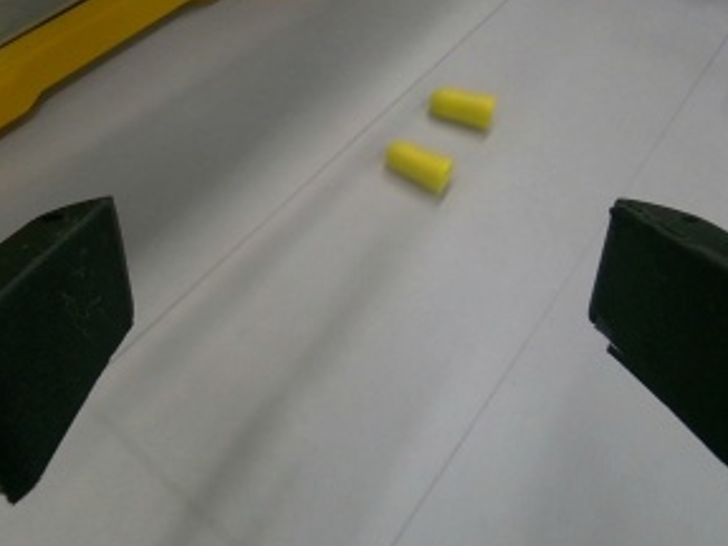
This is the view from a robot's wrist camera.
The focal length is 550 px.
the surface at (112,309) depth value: 9 cm
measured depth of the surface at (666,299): 8 cm
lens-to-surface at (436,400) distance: 16 cm
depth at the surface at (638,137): 23 cm
